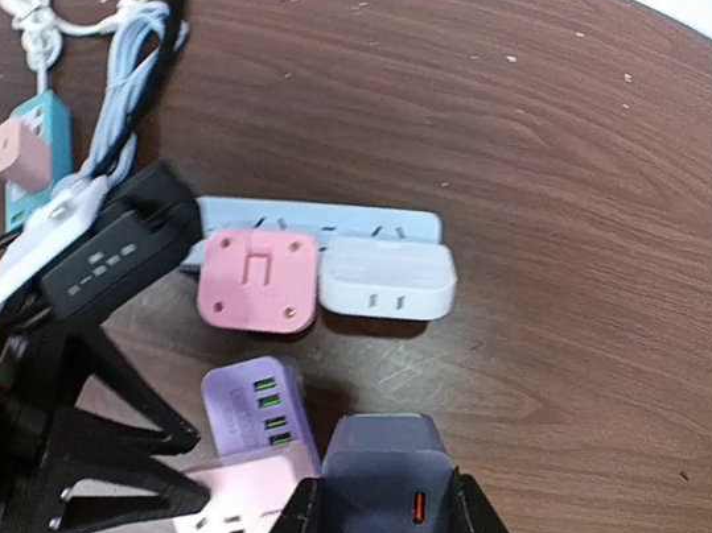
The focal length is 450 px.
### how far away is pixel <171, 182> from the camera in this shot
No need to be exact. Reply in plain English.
11 centimetres, roughly.

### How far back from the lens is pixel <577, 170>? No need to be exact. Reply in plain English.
It's roughly 30 centimetres from the lens.

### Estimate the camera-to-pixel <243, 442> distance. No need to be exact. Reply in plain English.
It's roughly 23 centimetres from the lens.

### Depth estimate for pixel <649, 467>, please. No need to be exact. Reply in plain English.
Approximately 24 centimetres.

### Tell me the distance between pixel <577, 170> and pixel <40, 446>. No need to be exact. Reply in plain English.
I get 35 centimetres.

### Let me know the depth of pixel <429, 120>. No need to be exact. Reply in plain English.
The depth is 31 centimetres.

